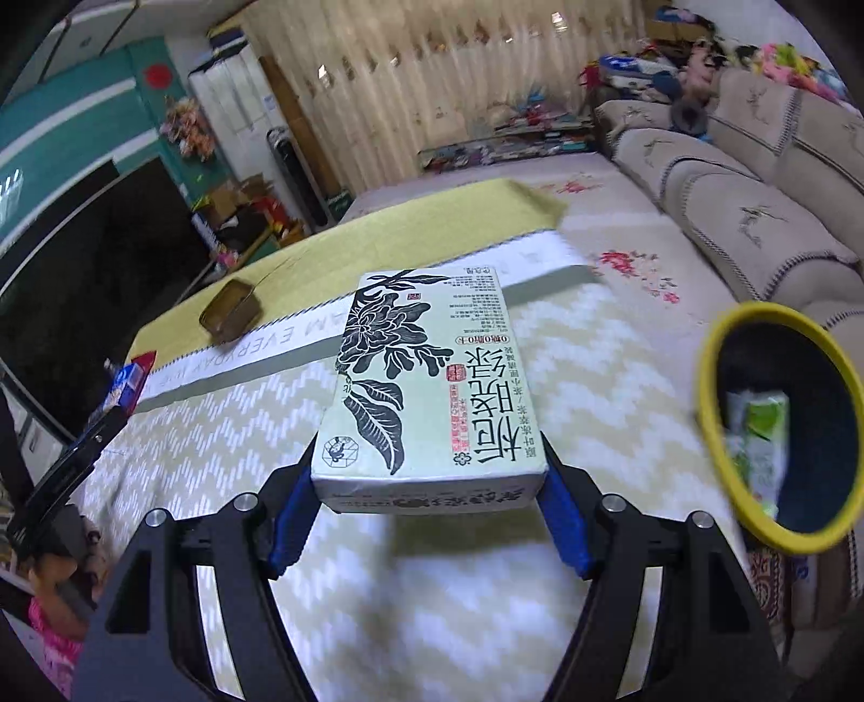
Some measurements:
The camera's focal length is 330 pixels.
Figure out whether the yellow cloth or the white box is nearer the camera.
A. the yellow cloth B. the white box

B. the white box

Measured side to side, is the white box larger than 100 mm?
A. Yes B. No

B. No

